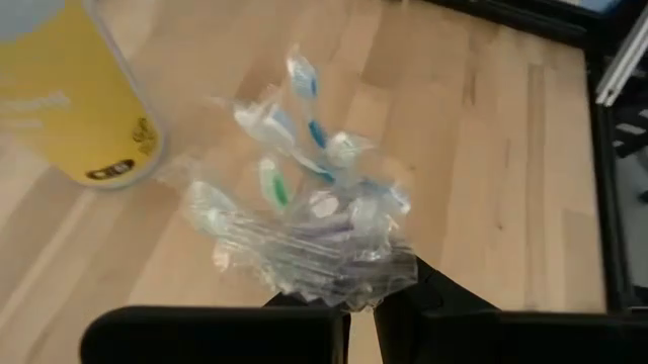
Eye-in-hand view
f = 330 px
How far off is the spot at (x=232, y=73) from whoever took this picture? Round it.
Answer:
Around 42 centimetres
Let me know the depth of the spot at (x=94, y=242). Round it.
Answer:
Around 32 centimetres
Compute the depth of the spot at (x=448, y=255) in camera coordinates. Round it.
Answer:
Around 36 centimetres
How far from the camera would you say the spot at (x=119, y=17) is? Round it.
Answer:
Around 43 centimetres
Estimate the distance between the camera and the spot at (x=123, y=144). Round it.
Answer:
Around 29 centimetres
Depth of the spot at (x=130, y=333) from the viewer? Round it.
Answer:
Around 4 centimetres
